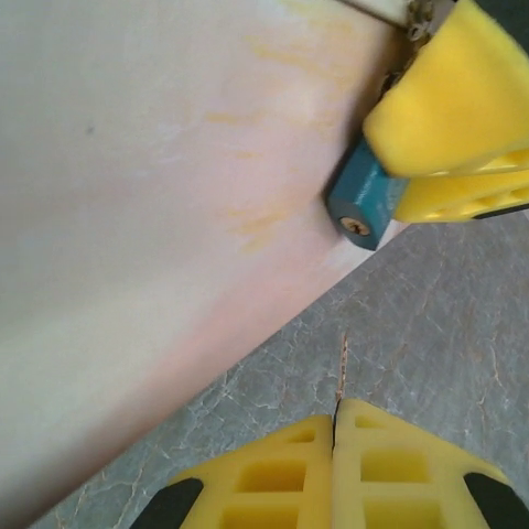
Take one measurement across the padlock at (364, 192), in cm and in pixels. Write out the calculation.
Real size ≈ 1.9 cm
Endpoints: (344, 233), (380, 163)
Size in the image = √((380 − 344)² + (233 − 163)²) = 79 px
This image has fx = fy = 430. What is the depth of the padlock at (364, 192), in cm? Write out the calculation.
Distance from the camera = focal length × real size ÷ size in the image = 430 × 1.9 ÷ 79 = 10.3 cm
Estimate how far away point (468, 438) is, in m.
0.33
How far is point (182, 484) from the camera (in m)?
0.06
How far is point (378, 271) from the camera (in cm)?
35.7
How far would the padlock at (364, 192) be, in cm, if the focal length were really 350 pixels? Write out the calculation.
Distance from the camera = focal length × real size ÷ size in the image = 350 × 1.9 ÷ 79 = 8.4 cm
